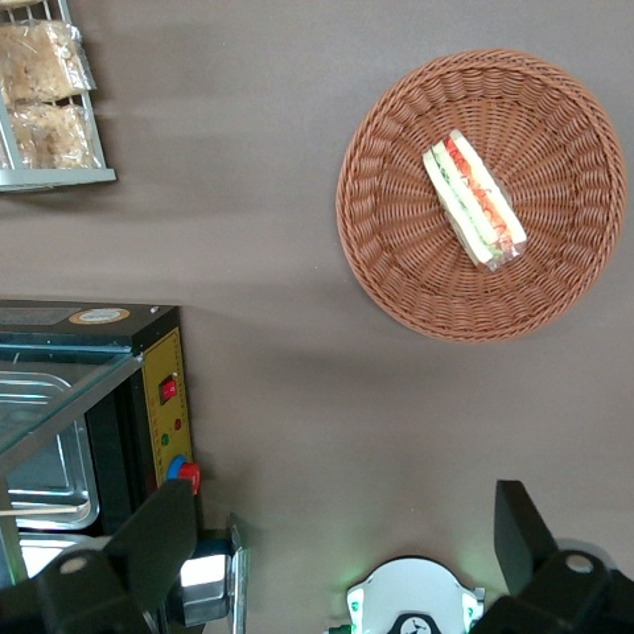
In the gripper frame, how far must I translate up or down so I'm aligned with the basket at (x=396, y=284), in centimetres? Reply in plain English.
Offset is 2.7 cm up.
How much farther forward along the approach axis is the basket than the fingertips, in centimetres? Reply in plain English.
Approximately 42.1 cm.
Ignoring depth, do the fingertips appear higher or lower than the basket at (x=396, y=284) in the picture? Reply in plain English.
The fingertips are lower in the picture.
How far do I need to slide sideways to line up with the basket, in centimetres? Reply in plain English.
2.6 cm right, roughly.
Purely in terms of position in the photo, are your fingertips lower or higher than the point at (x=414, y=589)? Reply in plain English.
The fingertips are higher in the photo.
